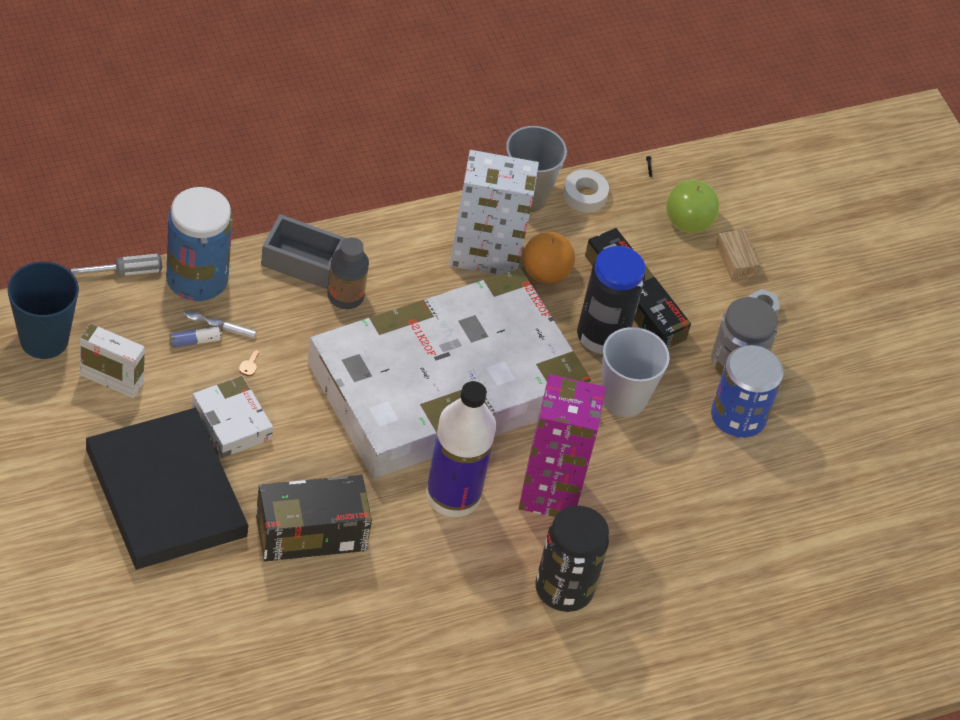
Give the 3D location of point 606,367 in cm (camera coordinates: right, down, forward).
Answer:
(16.0, 0.9, 331.0)

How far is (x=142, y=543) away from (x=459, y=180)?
153.8 centimetres

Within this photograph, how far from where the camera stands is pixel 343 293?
133.90 inches

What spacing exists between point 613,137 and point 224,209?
1.453 metres

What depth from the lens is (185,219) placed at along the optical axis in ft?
10.823

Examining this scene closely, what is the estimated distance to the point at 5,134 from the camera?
4478mm

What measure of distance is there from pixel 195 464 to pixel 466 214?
0.495m

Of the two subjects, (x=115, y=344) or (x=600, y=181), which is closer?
(x=115, y=344)

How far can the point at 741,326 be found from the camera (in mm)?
3363

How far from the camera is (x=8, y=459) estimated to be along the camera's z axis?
3.225m

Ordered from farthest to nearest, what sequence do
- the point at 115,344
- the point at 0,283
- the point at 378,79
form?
the point at 378,79 > the point at 0,283 > the point at 115,344

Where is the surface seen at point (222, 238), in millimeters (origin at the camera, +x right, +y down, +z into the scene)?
(-326, -154, 3316)

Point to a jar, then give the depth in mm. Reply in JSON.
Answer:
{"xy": [744, 328], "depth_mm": 3361}

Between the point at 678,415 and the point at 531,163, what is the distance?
37.8 centimetres

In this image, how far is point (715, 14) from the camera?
4.855 metres

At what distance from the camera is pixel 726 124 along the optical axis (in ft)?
15.396

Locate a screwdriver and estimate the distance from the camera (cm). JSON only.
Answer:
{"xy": [127, 266], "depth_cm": 339.8}

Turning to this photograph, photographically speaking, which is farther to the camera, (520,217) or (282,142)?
(282,142)

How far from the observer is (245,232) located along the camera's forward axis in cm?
441.2
